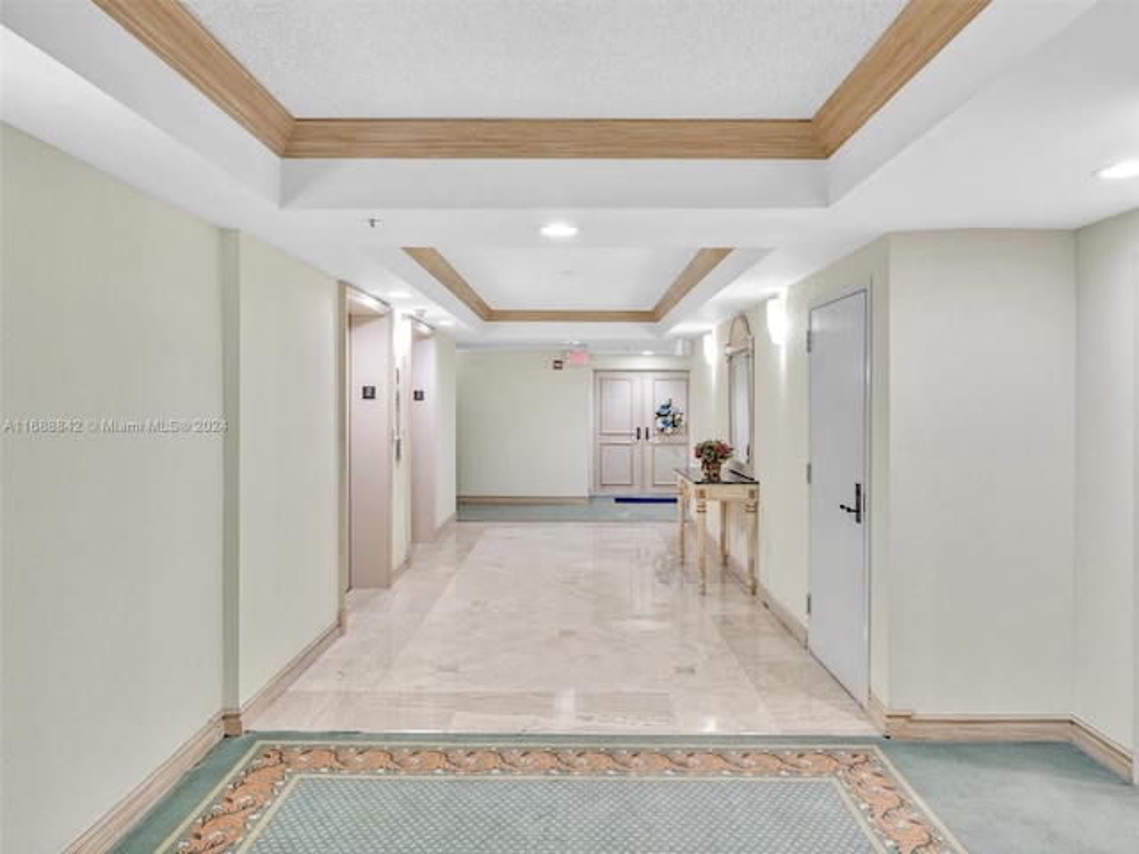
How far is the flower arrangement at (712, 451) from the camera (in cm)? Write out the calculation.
Endpoints: (693, 452), (732, 449)
True size ~ 33.1 cm
Apparent size = sqrt((732 - 693)**2 + (452 - 449)**2) = 39 px
Focal length ~ 700 px
Depth = focal length * true size / apparent size = 700 * 33.1 / 39 = 594.1 cm
